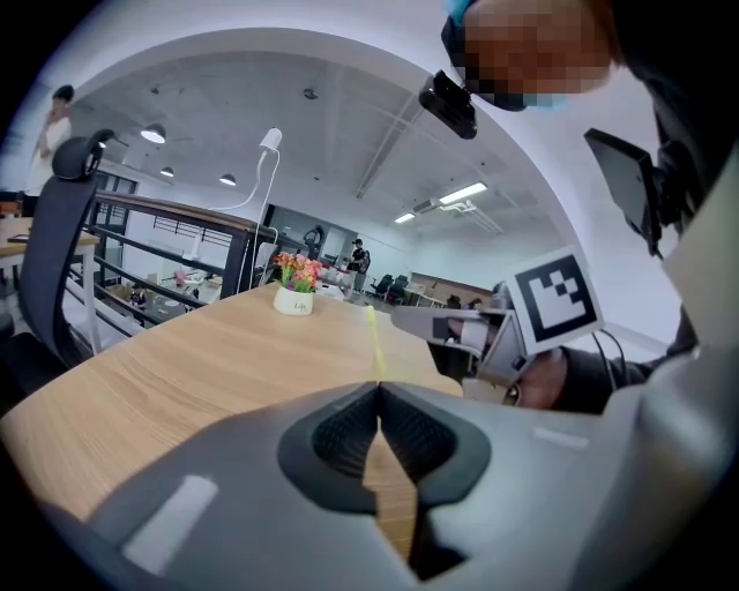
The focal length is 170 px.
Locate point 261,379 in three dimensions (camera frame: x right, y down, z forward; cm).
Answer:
(-17.9, 13.3, 23.3)

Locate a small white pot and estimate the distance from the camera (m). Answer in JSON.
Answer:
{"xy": [295, 304], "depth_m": 0.512}

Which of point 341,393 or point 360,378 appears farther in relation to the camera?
point 360,378

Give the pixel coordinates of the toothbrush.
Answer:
[372,341]

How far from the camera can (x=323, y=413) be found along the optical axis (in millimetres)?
67

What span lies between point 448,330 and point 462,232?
5146 millimetres

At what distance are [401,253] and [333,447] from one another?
19.173 feet

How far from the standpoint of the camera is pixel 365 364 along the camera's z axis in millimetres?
396

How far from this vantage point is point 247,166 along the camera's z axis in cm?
382.4

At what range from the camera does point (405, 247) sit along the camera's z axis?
5.621 m

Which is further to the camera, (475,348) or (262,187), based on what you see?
(262,187)

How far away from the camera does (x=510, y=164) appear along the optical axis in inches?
72.86

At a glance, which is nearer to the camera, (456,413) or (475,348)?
(456,413)

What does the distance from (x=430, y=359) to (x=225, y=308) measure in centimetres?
63.1

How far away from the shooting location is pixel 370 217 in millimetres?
5313

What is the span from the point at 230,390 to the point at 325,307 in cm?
54.1

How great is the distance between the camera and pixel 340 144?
314.0cm

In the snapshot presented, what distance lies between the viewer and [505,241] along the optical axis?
10.394ft

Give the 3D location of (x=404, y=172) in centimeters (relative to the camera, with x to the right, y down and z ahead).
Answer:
(72.5, -289.9, 353.2)
